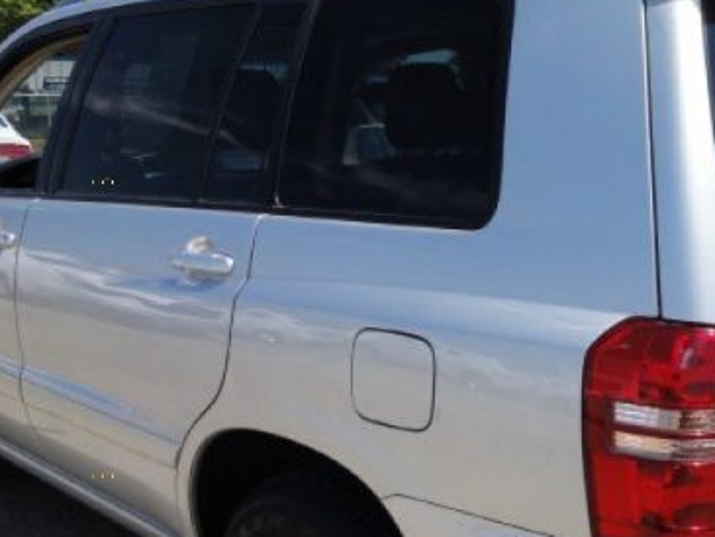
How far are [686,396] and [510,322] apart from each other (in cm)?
35

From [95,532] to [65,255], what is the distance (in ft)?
5.03

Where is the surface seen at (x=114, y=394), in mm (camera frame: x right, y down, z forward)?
(-641, 340, 3082)

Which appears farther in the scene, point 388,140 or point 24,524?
point 24,524

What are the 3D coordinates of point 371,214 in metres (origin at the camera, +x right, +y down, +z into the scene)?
(0.03, -0.11, 2.40)

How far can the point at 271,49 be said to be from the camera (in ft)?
9.35

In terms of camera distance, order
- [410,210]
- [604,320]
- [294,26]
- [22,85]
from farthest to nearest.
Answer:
[22,85]
[294,26]
[410,210]
[604,320]

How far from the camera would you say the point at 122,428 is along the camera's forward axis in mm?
3070

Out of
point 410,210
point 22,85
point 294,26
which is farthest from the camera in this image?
point 22,85

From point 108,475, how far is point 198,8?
1.30m

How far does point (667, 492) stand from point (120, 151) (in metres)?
2.06

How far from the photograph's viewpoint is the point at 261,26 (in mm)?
2908

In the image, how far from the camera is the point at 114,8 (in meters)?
3.55

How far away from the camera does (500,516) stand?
197cm

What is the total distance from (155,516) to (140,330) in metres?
0.53

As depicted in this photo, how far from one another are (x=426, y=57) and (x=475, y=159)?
0.32 metres

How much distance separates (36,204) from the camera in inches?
140

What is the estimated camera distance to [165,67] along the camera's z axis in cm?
325

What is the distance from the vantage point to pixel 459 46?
92.0 inches

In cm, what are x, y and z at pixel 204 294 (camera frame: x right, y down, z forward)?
(-35, 7, 271)

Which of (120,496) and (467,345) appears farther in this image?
(120,496)

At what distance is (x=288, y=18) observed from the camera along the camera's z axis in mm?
2821

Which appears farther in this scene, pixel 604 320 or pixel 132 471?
pixel 132 471
